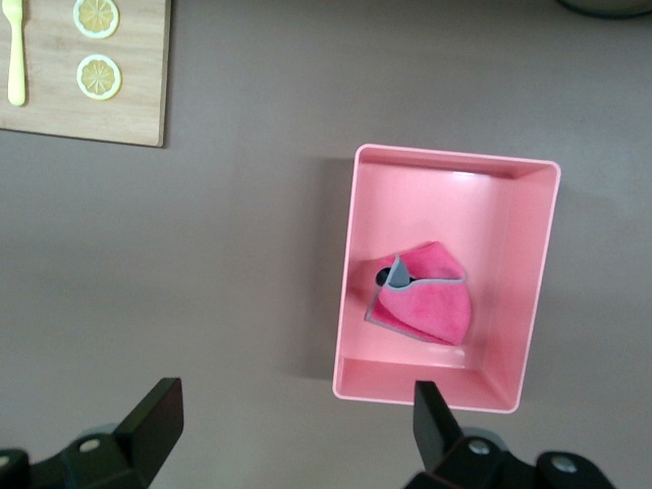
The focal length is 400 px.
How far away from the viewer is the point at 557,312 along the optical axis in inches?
22.93

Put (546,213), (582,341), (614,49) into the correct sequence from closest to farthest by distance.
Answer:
(546,213), (614,49), (582,341)

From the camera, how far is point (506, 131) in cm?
54.4

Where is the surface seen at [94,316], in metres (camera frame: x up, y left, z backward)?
(-0.107, 0.358, -0.598)

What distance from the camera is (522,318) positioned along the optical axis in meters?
0.512

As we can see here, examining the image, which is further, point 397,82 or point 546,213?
point 397,82

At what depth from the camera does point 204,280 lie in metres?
0.586

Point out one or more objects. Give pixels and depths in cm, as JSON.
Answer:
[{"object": "bin", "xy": [530, 286], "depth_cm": 49.9}]

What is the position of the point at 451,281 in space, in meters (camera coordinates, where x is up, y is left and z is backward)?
(-0.049, -0.169, -0.540)

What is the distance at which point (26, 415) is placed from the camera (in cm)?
62.6

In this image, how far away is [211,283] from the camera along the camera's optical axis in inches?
23.07

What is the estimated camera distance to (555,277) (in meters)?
0.574

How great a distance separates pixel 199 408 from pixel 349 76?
1.790 ft

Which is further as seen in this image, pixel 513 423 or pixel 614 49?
pixel 513 423

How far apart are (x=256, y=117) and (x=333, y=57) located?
133 millimetres

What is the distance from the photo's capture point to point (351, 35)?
529 millimetres

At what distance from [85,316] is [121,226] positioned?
15.4cm

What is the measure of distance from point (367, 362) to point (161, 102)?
47.3 cm
